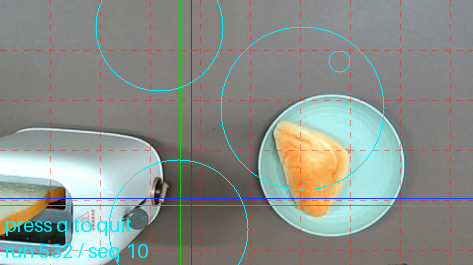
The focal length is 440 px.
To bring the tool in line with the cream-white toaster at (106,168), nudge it left.
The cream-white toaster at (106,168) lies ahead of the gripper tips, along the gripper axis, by 34.0 cm.
